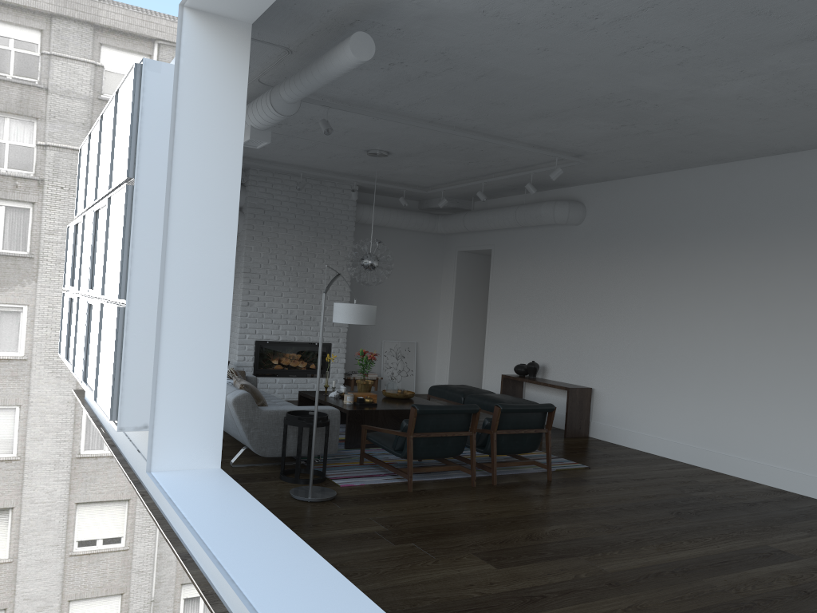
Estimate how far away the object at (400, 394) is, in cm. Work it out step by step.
Edges: (382, 394), (414, 394)
Physical span ≈ 37.7 cm
Span in the image = 414 - 382 = 32 px
Focal length ≈ 710 px
Depth = focal length * physical span / span in the image = 710 * 37.7 / 32 = 836.5 cm
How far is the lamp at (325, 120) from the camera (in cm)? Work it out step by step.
Edges: (326, 108), (332, 132)
Physical span ≈ 21.7 cm
Span in the image = sqrt((332 - 326)^2 + (132 - 108)^2) = 25 px
Depth = focal length * physical span / span in the image = 710 * 21.7 / 25 = 616.3 cm
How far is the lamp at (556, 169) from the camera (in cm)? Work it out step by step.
Edges: (557, 158), (553, 181)
Physical span ≈ 24.4 cm
Span in the image = sqrt((557 - 553)^2 + (181 - 158)^2) = 23 px
Depth = focal length * physical span / span in the image = 710 * 24.4 / 23 = 753.2 cm
